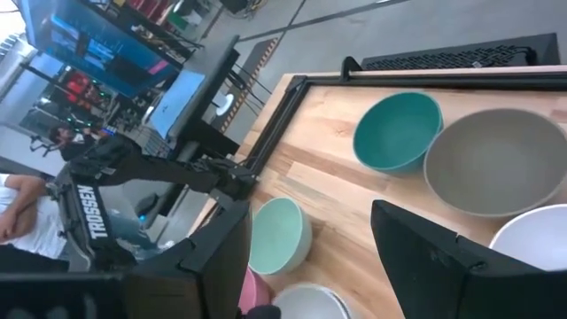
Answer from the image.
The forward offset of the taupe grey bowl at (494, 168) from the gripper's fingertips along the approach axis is 26.0 cm.
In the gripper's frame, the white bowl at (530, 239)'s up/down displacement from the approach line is 13.0 cm down.
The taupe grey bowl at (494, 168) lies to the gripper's right.
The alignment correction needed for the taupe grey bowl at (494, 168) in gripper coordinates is 27.3 cm right and 8.9 cm down.
